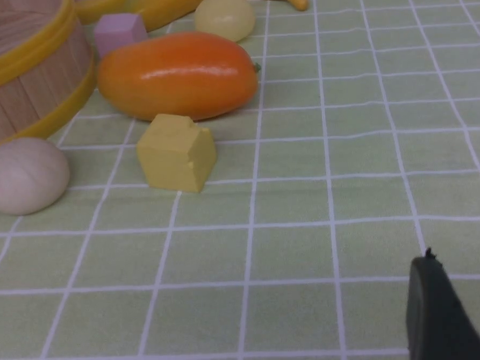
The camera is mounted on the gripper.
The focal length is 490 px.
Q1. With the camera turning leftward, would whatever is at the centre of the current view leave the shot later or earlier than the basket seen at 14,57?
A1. earlier

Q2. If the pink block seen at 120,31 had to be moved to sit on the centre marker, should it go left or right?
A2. right

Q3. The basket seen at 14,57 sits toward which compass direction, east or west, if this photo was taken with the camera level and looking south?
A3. east

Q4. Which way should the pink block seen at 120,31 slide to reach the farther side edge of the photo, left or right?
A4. right

